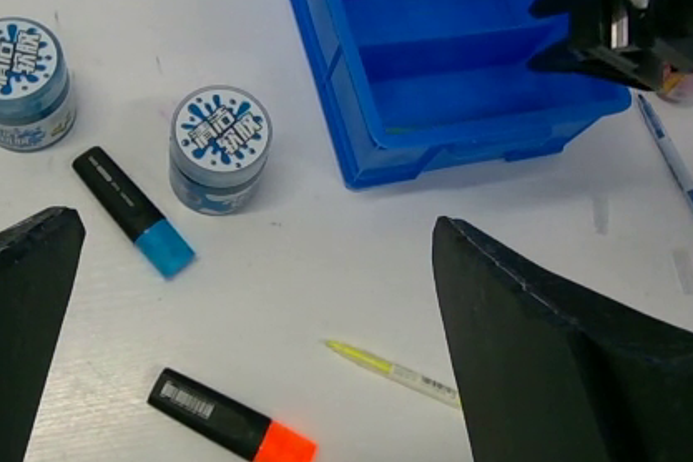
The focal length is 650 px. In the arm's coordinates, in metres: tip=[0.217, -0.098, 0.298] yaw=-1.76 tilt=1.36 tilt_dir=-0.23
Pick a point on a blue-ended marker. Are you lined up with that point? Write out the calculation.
Blue-ended marker: pixel (122, 198)
Where the gripper would land if lowered vertically: (189, 387)
Error right in the image ≈ -0.053 m
Error up in the image ≈ 0.118 m
Image right, in the arm's axes = (cos(yaw), sin(yaw)) = (cos(-1.76), sin(-1.76)) = (-0.188, -0.982)
Image up, in the arm's axes = (-sin(yaw), cos(yaw)) = (0.982, -0.188)
Move = error right × image right + error up × image up = -0.053 × (-0.188, -0.982) + 0.118 × (0.982, -0.188) = (0.126, 0.030) m
New position = tip + move = (0.217, -0.098) + (0.126, 0.030) = (0.343, -0.068) m
Distance to move = √(0.126² + 0.030²) = 0.130 m
Lined up (within 0.02 m)? 0.130 ≥ 0.02, so no
